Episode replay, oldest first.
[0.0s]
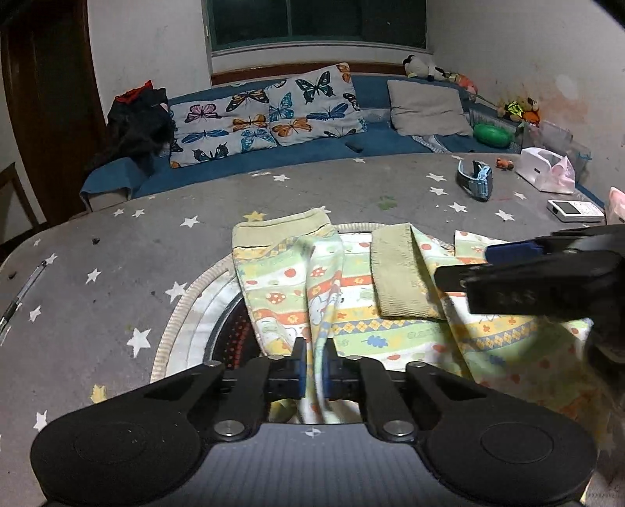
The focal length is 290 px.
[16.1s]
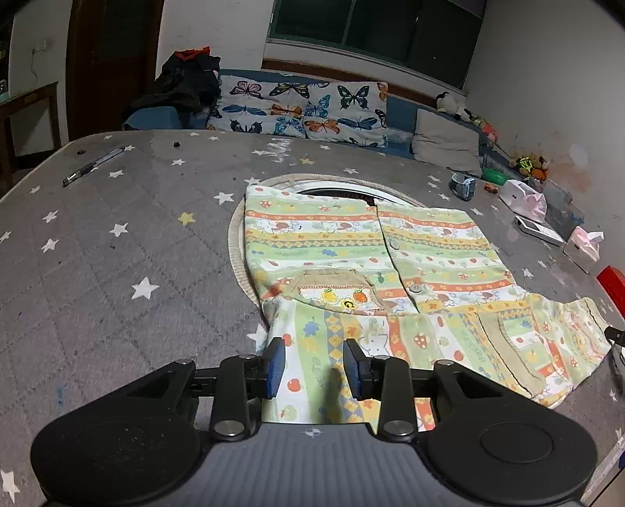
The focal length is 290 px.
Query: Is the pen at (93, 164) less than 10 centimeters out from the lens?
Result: nope
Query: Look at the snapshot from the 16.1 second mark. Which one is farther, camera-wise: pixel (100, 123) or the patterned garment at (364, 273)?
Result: pixel (100, 123)
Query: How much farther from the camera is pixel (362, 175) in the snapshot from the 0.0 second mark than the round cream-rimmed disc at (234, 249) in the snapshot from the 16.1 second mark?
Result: 14.2 centimeters
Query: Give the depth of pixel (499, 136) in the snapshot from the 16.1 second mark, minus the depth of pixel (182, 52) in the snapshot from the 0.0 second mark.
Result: 72.6 centimeters
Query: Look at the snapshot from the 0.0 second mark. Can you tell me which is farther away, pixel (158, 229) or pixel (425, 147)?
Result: pixel (425, 147)
